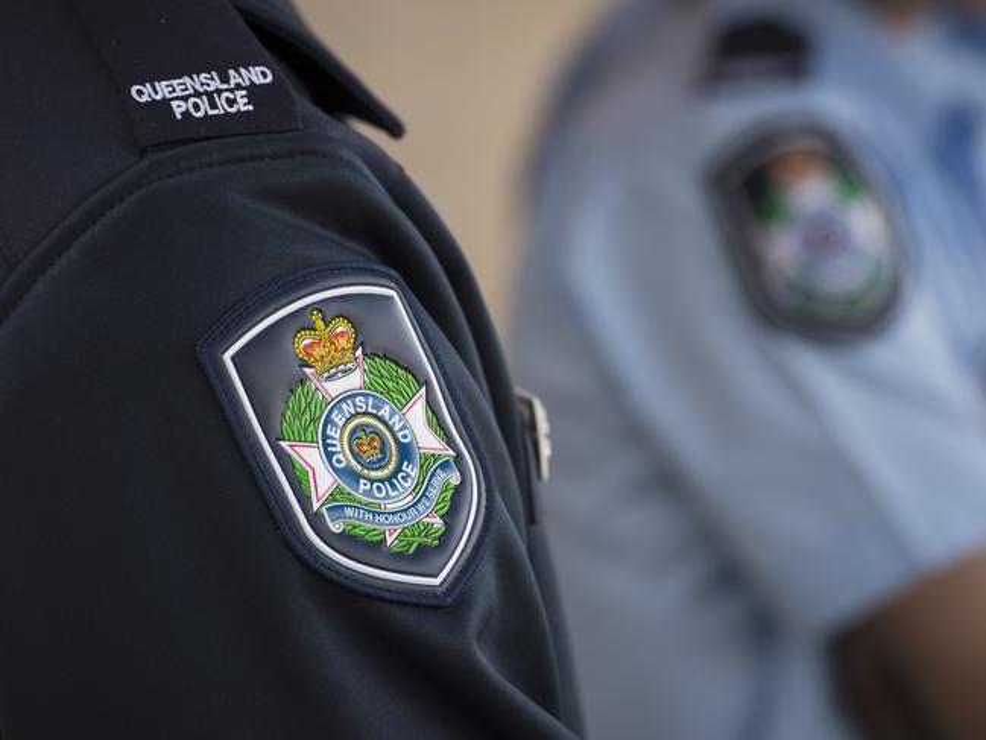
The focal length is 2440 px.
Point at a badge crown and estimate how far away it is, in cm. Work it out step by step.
Position in the image: (327, 345)
Edges: (310, 313), (345, 374)
Apparent size = √((345 - 310)² + (374 - 313)²) = 70 px
Physical size ≈ 1.9 cm
Distance from the camera = focal length × physical size / apparent size = 2440 × 1.9 / 70 = 66.2 cm
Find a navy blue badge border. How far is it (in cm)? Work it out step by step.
Position in the image: (272, 488)
Edges: (254, 290), (451, 604)
Apparent size = √((451 - 254)² + (604 - 290)²) = 371 px
Physical size ≈ 9.7 cm
Distance from the camera = focal length × physical size / apparent size = 2440 × 9.7 / 371 = 63.8 cm
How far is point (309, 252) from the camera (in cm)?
65.4
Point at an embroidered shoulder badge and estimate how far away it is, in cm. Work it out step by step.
Position in the image: (353, 436)
Edges: (265, 294), (444, 600)
Apparent size = √((444 - 265)² + (600 - 294)²) = 355 px
Physical size ≈ 9.5 cm
Distance from the camera = focal length × physical size / apparent size = 2440 × 9.5 / 355 = 65.3 cm
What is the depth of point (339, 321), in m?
0.652
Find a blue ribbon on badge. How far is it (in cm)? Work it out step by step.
Position in the image: (397, 514)
Edges: (331, 526), (461, 479)
Apparent size = √((461 - 331)² + (526 - 479)²) = 138 px
Physical size ≈ 3.7 cm
Distance from the camera = focal length × physical size / apparent size = 2440 × 3.7 / 138 = 65.4 cm
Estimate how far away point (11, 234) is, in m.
0.631
